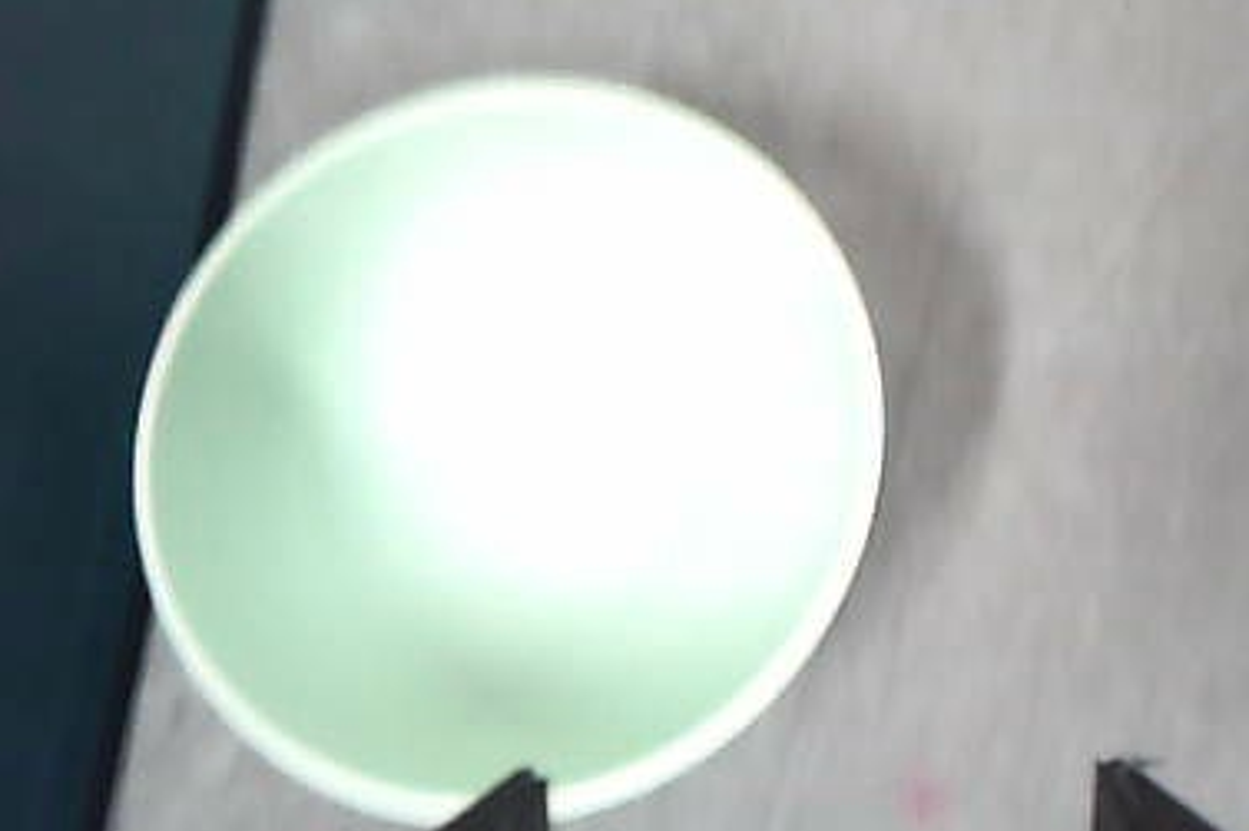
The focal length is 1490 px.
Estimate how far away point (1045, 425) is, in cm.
31.1
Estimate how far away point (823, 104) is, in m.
0.331
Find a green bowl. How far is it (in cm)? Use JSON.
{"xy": [508, 425], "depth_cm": 32.5}
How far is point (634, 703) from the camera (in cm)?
28.4
